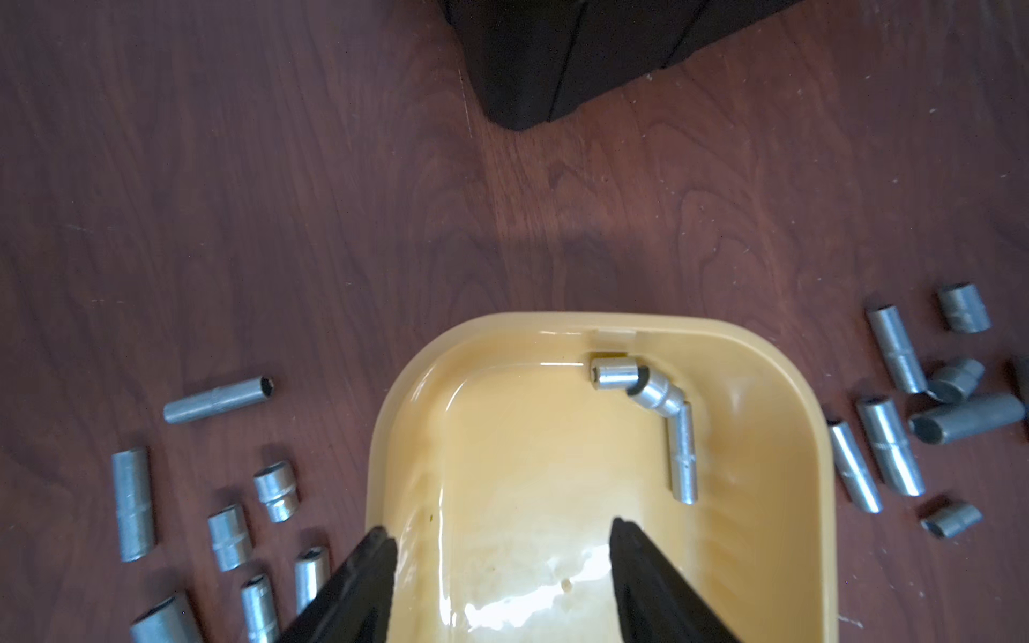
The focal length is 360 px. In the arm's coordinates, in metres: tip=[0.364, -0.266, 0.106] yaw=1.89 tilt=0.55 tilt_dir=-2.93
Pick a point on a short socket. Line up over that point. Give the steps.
Short socket: at (273, 480)
Spot straight below the gripper: (497, 445)
Gap right in the picture ≈ -0.106 m
Gap up in the picture ≈ -0.011 m
Picture right, in the arm's axes = (cos(yaw), sin(yaw)) = (cos(1.89), sin(1.89)) = (-0.314, 0.949)
Picture up, in the arm's axes = (-sin(yaw), cos(yaw)) = (-0.949, -0.314)
Move = gap right × picture right + gap up × picture up = -0.106 × (-0.314, 0.949) + (-0.011) × (-0.949, -0.314) = (0.044, -0.097) m
New position = tip + move = (0.364, -0.266) + (0.044, -0.097) = (0.408, -0.363) m
Length of the move = √(0.044² + (-0.097)²) = 0.107 m
Already lined up (within 0.02 m)? 0.107 ≥ 0.02, so no
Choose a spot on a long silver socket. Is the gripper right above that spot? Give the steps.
Long silver socket: at (226, 398)
Spot straight below the gripper: (497, 445)
Gap right in the picture ≈ -0.133 m
Gap up in the picture ≈ 0.025 m
Picture right, in the arm's axes = (cos(yaw), sin(yaw)) = (cos(1.89), sin(1.89)) = (-0.314, 0.949)
Picture up, in the arm's axes = (-sin(yaw), cos(yaw)) = (-0.949, -0.314)
Move = gap right × picture right + gap up × picture up = -0.133 × (-0.314, 0.949) + 0.025 × (-0.949, -0.314) = (0.018, -0.134) m
New position = tip + move = (0.364, -0.266) + (0.018, -0.134) = (0.382, -0.400) m
Length of the move = √(0.018² + (-0.134)²) = 0.135 m
Lined up (within 0.02 m)? 0.135 ≥ 0.02, so no
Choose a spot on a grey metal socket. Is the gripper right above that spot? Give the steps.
Grey metal socket: at (134, 507)
Spot straight below the gripper: (497, 445)
Gap right in the picture ≈ -0.174 m
Gap up in the picture ≈ -0.024 m
Picture right, in the arm's axes = (cos(yaw), sin(yaw)) = (cos(1.89), sin(1.89)) = (-0.314, 0.949)
Picture up, in the arm's axes = (-sin(yaw), cos(yaw)) = (-0.949, -0.314)
Move = gap right × picture right + gap up × picture up = -0.174 × (-0.314, 0.949) + (-0.024) × (-0.949, -0.314) = (0.077, -0.158) m
New position = tip + move = (0.364, -0.266) + (0.077, -0.158) = (0.441, -0.424) m
Length of the move = √(0.077² + (-0.158)²) = 0.176 m
Lined up (within 0.02 m)? 0.176 ≥ 0.02, so no
